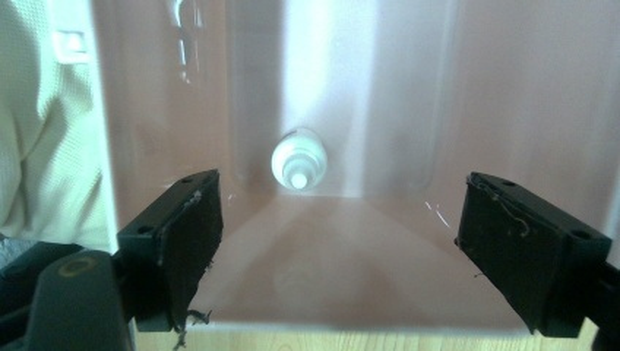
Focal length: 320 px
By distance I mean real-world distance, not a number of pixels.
- Next, the distance between pixel (230, 97) and pixel (22, 79). Roughly is fine.
- 16 centimeters
- Tell me the distance between the camera and pixel (15, 163). Roughly is fine.
- 23 centimeters
- How far away from the viewer does pixel (458, 185) sit? Roughly is fine.
- 23 centimeters
- Depth estimate for pixel (22, 79), please. Roughly is fine.
- 23 centimeters
- How far away from the viewer does pixel (19, 149) sit? Roughly is fine.
- 24 centimeters
